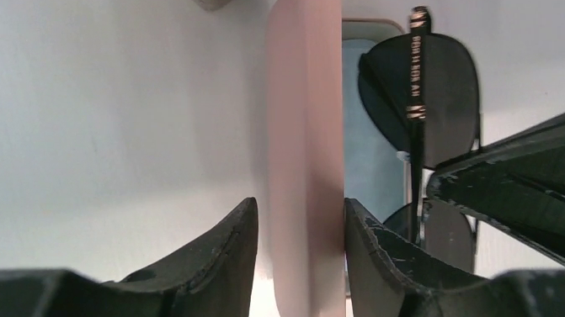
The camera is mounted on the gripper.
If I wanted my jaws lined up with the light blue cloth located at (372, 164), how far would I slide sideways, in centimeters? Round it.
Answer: 5 to the right
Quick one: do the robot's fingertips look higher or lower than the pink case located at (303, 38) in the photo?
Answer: lower
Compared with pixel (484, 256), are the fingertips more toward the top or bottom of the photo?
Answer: top
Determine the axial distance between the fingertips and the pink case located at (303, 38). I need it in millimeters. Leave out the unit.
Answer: 37
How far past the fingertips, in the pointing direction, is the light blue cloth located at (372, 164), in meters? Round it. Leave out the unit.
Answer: 0.07
